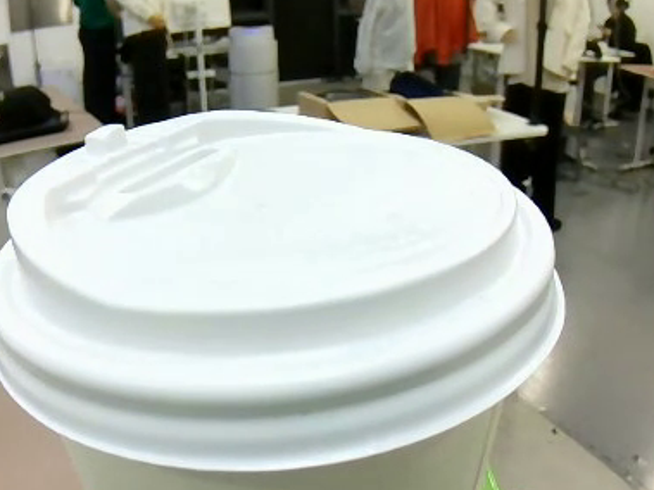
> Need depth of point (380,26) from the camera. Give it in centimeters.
The depth is 344.4 centimeters.
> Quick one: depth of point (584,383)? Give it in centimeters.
Roughly 224.7 centimeters.
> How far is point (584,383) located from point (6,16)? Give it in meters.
My estimate is 5.654 meters.
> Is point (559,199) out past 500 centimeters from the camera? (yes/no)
no
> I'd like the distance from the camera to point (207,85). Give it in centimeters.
516.0 centimeters, roughly.
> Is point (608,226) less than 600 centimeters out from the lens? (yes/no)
yes
